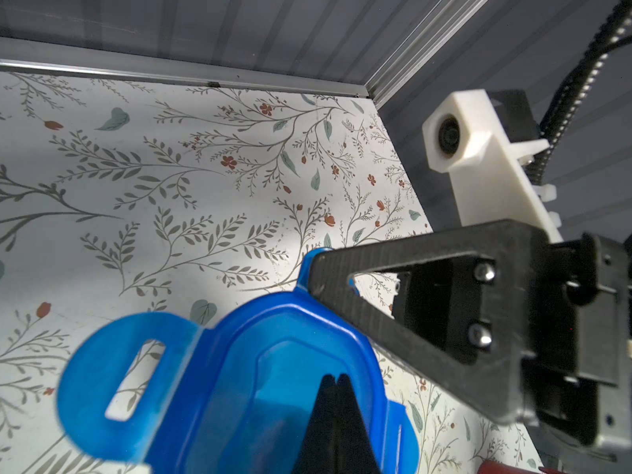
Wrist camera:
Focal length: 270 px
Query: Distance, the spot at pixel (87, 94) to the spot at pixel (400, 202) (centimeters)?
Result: 37.8 centimeters.
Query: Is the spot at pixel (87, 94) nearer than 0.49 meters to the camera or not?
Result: Yes.
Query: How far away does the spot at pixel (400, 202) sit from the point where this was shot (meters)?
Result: 0.420 meters.
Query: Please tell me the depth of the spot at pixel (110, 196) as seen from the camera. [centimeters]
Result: 20.9 centimeters.
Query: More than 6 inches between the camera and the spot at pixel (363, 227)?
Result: Yes.
